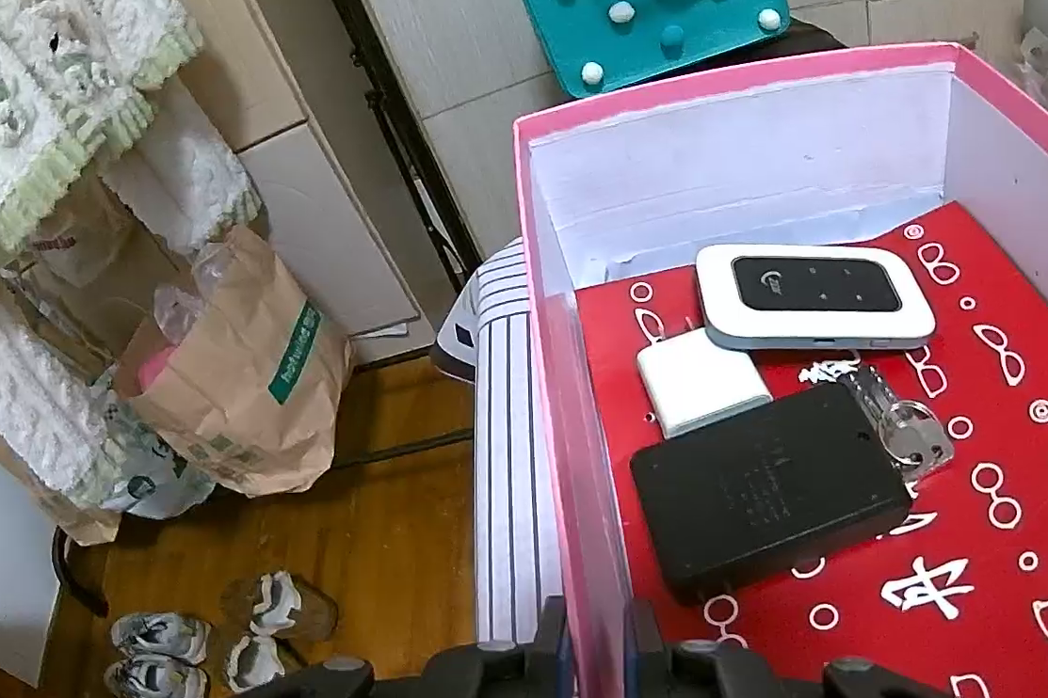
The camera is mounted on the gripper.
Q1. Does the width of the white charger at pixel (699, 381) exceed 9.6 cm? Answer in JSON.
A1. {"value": false}

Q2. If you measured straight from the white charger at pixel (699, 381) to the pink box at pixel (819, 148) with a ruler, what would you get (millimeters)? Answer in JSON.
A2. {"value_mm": 131}

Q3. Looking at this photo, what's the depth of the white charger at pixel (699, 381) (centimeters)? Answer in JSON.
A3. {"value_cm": 27.1}

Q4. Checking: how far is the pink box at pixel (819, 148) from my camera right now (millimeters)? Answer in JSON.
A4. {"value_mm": 291}

